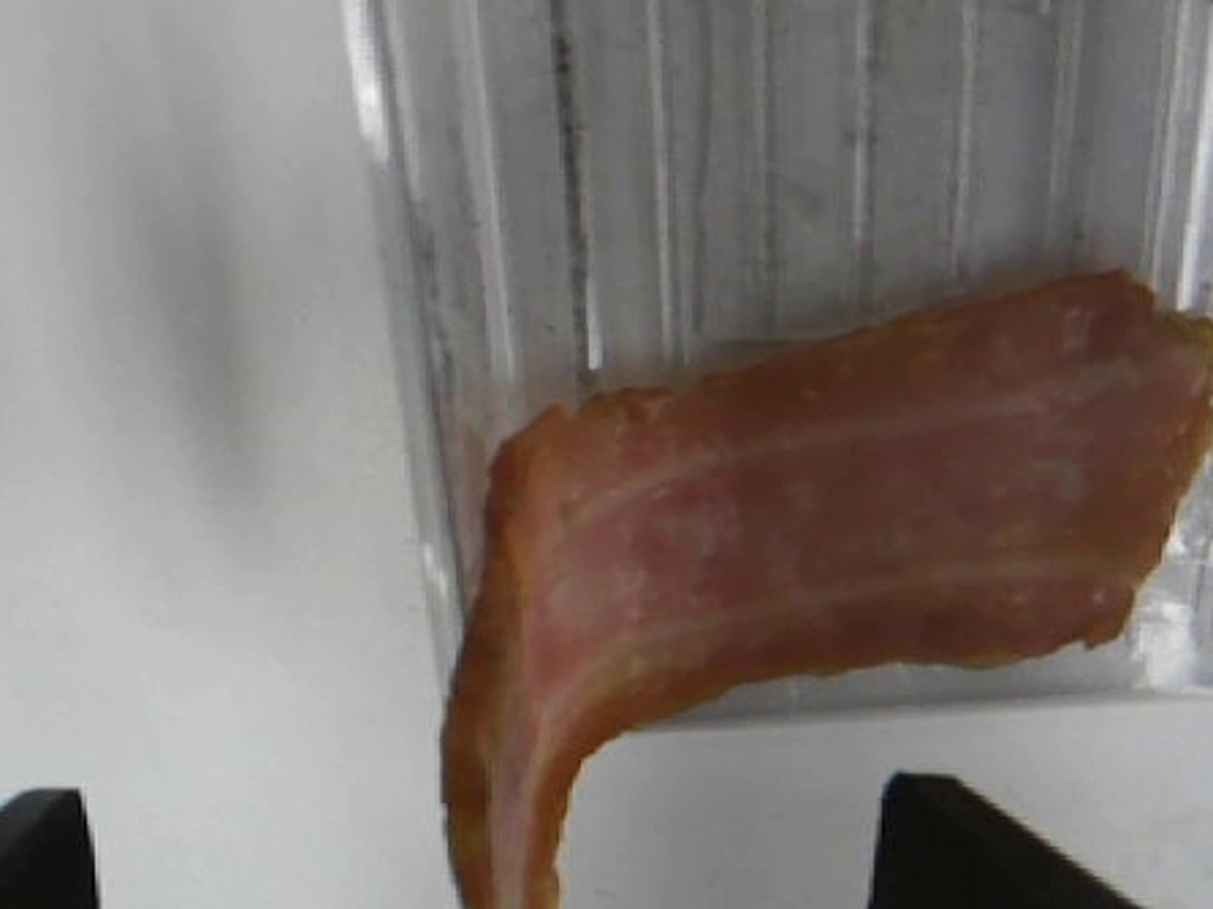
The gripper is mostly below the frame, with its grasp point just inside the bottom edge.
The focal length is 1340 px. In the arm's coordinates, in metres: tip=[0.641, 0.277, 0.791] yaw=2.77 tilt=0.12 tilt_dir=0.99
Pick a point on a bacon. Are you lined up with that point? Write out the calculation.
Bacon: pixel (948, 484)
Going straight down, the gripper lands at: (479, 878)
Error right in the picture ≈ 0.055 m
Error up in the picture ≈ 0.016 m
Picture right, in the arm's axes = (cos(yaw), sin(yaw)) = (cos(2.77), sin(2.77)) = (-0.932, 0.363)
Picture up, in the arm's axes = (-sin(yaw), cos(yaw)) = (-0.363, -0.932)
Move = error right × picture right + error up × picture up = 0.055 × (-0.932, 0.363) + 0.016 × (-0.363, -0.932) = (-0.057, 0.005) m
Goal = tip + move = (0.641, 0.277) + (-0.057, 0.005) = (0.584, 0.282) m
Length of the move = √((-0.057)² + 0.005²) = 0.057 m
Lined up (within 0.02 m)? 0.057 ≥ 0.02, so no
